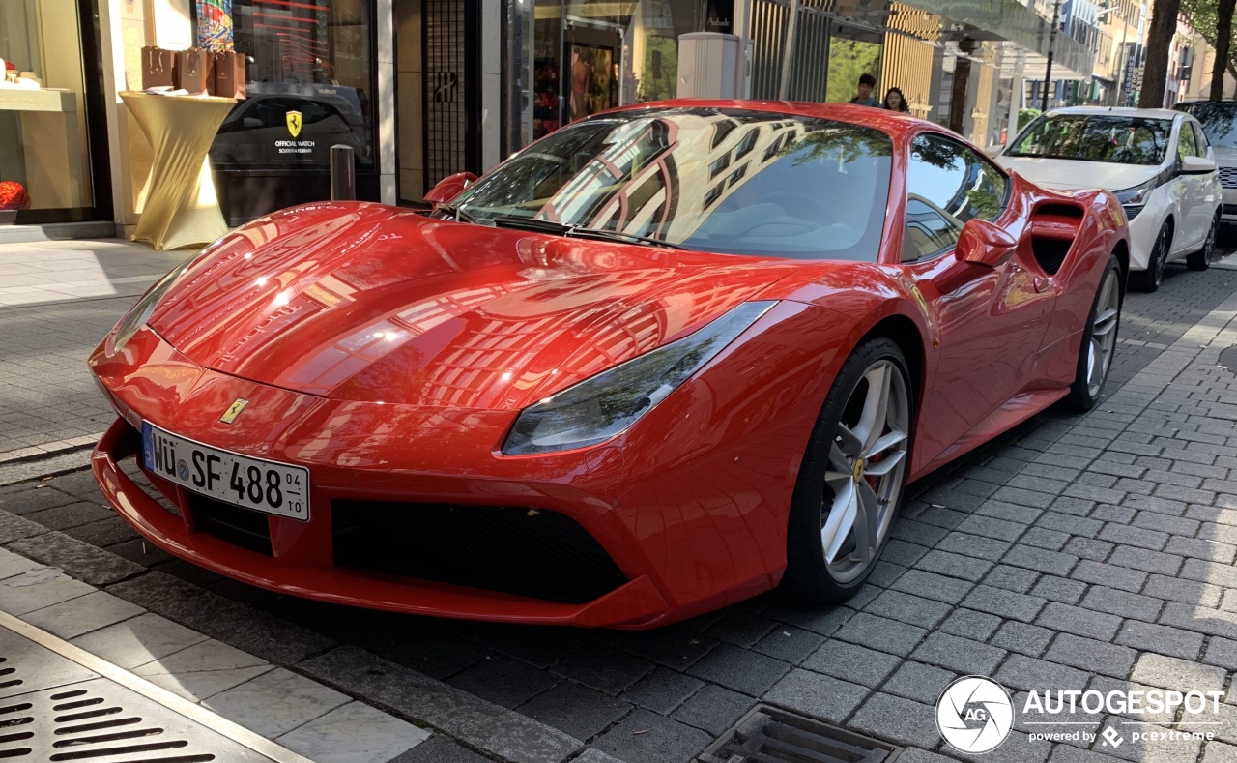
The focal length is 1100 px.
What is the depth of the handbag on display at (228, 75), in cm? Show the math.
Edges: (229, 50), (230, 97)
Physical span ≈ 39.5 cm
Span in pixels = √((230 - 229)² + (97 - 50)²) = 47 px
Depth = focal length × physical span / span in pixels = 1100 × 39.5 / 47 = 924.5 cm
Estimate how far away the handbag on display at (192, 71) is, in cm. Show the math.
Edges: (194, 47), (194, 94)
Physical span ≈ 38.8 cm
Span in pixels = 94 - 47 = 47 px
Depth = focal length × physical span / span in pixels = 1100 × 38.8 / 47 = 908.1 cm
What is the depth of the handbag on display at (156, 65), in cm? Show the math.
Edges: (149, 46), (149, 89)
Physical span ≈ 35.6 cm
Span in pixels = 89 - 46 = 43 px
Depth = focal length × physical span / span in pixels = 1100 × 35.6 / 43 = 910.7 cm
